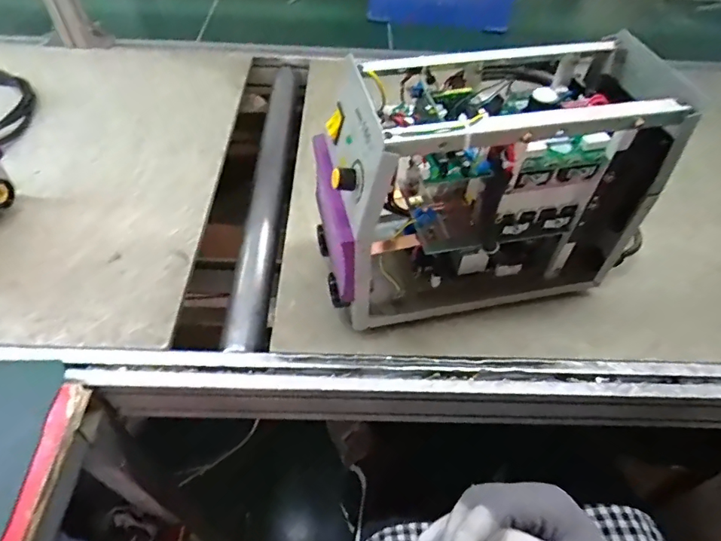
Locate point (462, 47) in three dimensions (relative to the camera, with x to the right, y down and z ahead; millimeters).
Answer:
(227, -498, 1076)

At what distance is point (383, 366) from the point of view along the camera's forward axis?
1.651 feet

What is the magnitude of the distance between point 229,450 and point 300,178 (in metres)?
0.723

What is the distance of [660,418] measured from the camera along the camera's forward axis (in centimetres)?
53.0

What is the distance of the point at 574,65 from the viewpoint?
1.554ft

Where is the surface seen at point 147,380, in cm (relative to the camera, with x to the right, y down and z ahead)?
(-21.5, 11.1, 48.6)

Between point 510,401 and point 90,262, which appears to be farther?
point 90,262

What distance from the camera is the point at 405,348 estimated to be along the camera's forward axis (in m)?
0.527

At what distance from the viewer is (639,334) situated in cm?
55.9

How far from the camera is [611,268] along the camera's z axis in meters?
0.565

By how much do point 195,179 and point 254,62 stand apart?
338mm

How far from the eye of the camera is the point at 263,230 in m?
0.640

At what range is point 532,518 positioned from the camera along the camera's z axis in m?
0.313

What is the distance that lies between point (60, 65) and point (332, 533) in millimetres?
1072

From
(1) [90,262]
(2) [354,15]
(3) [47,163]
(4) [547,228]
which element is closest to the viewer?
(4) [547,228]

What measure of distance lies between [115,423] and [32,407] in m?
0.099

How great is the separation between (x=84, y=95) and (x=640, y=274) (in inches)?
33.46

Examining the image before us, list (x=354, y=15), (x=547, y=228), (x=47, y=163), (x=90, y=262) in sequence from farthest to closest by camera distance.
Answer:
(x=354, y=15) → (x=47, y=163) → (x=90, y=262) → (x=547, y=228)

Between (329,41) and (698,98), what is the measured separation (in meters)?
0.839

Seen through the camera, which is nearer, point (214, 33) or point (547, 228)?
point (547, 228)

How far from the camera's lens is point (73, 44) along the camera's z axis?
2.816 feet

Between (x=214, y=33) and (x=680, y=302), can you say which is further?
(x=214, y=33)

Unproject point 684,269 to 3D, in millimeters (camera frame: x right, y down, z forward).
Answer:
(387, -1, 576)
